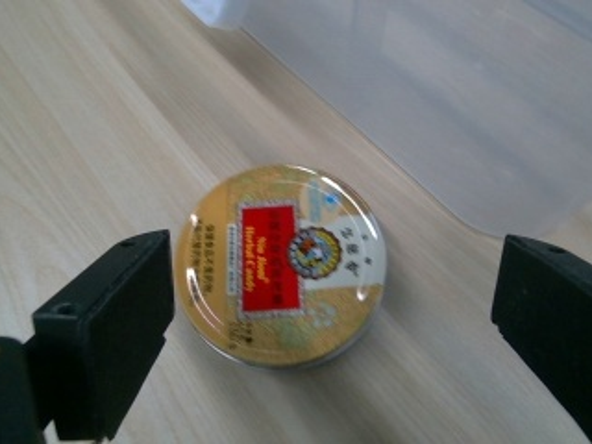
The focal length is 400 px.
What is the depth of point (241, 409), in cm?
13.5
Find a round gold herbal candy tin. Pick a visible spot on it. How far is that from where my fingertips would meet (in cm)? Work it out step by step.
Where the fingertips would meet: at (325, 252), depth ≈ 11.2 cm
Round gold herbal candy tin: at (282, 258), depth ≈ 13.2 cm
Ahead = object depth - fingertip depth = 13.2 - 11.2 = 2.0 cm
Right of the fingertips ≈ -1.2 cm
Down from the fingertips ≈ 0.3 cm
Total distance = √(ahead² + right² + down²) = √(2.0² + (-1.2)² + 0.3²) = 2.4 cm
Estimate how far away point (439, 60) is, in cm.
19.6
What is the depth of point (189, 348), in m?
0.14
